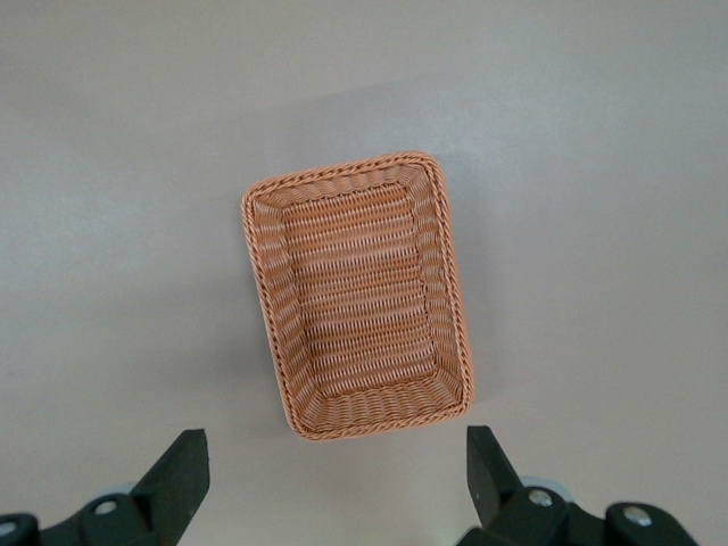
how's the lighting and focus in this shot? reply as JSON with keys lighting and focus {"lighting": "soft and even, with faint shadows", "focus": "sharp"}
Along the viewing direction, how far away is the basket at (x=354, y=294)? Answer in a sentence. It's roughly 0.600 m from the lens.
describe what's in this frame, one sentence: An empty brown woven basket sits on a plain light grey surface, with two black gripper fingers visible at the bottom corners.
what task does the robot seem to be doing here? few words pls Possibly approaching an object to grasp it
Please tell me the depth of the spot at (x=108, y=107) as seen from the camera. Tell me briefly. 0.572 m, roughly.
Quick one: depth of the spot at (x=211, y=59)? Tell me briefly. Looks like 0.560 m.
